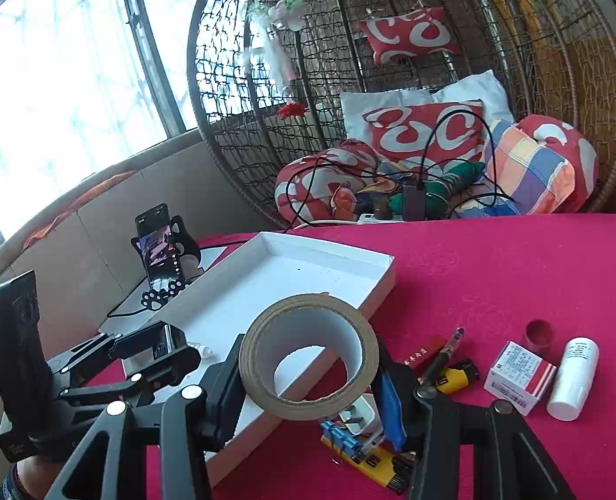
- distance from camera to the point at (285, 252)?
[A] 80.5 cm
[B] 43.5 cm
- B
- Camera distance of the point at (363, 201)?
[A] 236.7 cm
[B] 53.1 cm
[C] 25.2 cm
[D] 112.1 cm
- B
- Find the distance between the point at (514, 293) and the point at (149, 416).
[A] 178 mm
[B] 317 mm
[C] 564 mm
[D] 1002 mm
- B
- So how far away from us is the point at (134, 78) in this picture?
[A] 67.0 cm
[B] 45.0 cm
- A
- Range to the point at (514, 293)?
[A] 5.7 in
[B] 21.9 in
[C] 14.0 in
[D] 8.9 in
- D
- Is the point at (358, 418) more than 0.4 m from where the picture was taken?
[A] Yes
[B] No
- B
